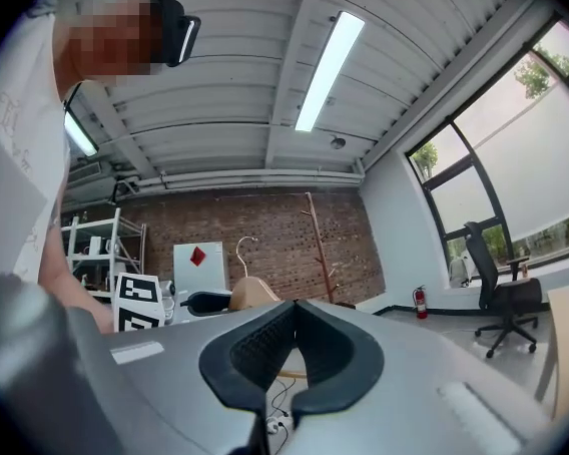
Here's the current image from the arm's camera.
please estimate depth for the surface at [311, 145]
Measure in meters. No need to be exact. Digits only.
2.2

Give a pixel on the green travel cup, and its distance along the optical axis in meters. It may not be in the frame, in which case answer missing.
missing

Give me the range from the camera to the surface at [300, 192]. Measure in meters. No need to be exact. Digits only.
2.6

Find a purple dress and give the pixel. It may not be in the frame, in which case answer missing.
missing

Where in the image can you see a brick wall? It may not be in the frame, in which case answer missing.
[299, 244]

